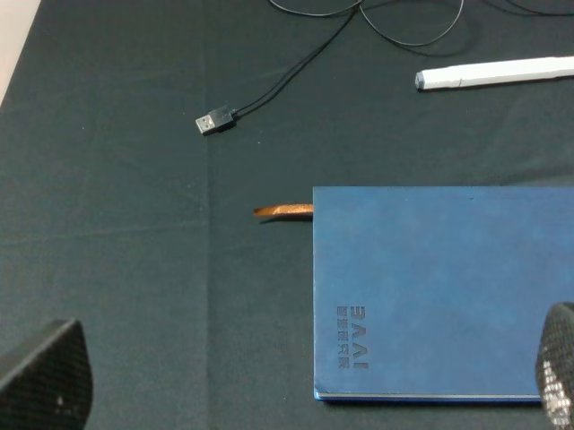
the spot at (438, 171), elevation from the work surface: 0 cm.
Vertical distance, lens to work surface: 35 cm.
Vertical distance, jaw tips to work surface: 23 cm.
